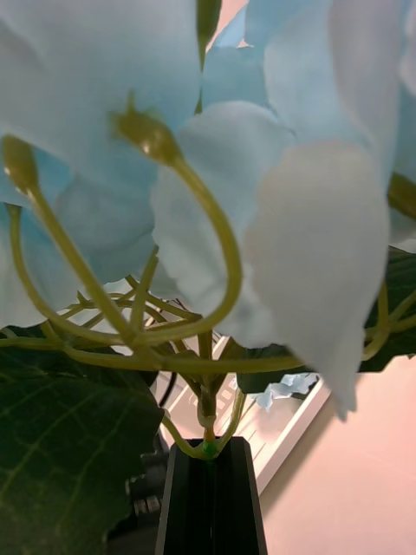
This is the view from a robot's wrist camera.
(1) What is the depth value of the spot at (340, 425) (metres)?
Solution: From where the picture was taken, the spot at (340, 425) is about 0.485 metres away.
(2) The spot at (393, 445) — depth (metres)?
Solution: Seen from the camera, the spot at (393, 445) lies at a depth of 0.401 metres.
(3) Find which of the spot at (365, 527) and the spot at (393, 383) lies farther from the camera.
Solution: Of the spot at (365, 527) and the spot at (393, 383), the one farther from the camera is the spot at (393, 383).
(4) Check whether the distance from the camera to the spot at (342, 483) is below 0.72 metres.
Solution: yes
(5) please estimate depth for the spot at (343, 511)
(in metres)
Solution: The camera depth at the spot at (343, 511) is 0.400 metres.
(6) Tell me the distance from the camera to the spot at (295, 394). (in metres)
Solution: The distance between the camera and the spot at (295, 394) comes out to 0.563 metres.
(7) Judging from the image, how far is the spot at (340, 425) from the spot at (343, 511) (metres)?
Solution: A straight line from the spot at (340, 425) to the spot at (343, 511) would be 0.112 metres long.
